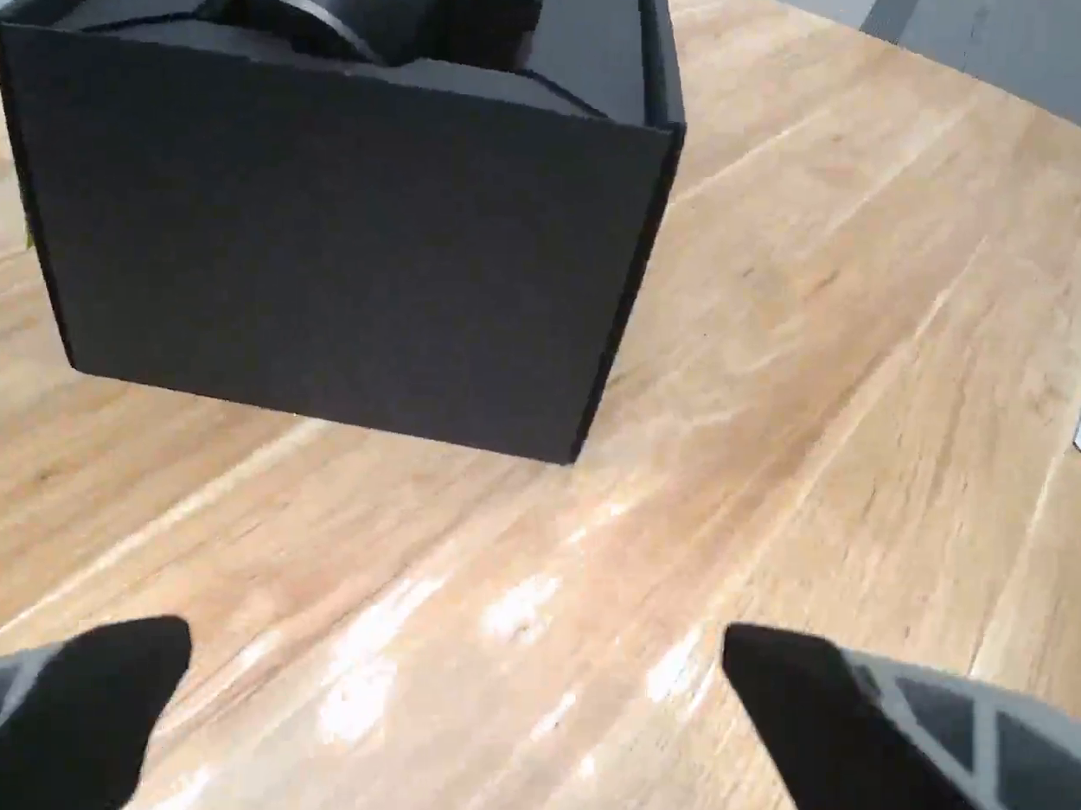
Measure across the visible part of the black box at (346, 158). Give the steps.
Physical size ≈ 22.2 cm
Endpoints: (2, 93), (660, 217)
Size in pixels = sqrt((660 - 2)^2 + (217 - 93)^2) = 670 px
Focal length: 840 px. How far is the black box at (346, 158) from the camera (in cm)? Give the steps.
Distance from the camera = focal length * physical size / size in pixels = 840 * 22.2 / 670 = 27.8 cm
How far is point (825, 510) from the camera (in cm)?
35.7
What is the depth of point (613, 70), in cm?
29.5
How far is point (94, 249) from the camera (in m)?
0.31
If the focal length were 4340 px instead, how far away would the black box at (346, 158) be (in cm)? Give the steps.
Distance from the camera = focal length * physical size / size in pixels = 4340 * 22.2 / 670 = 143.8 cm
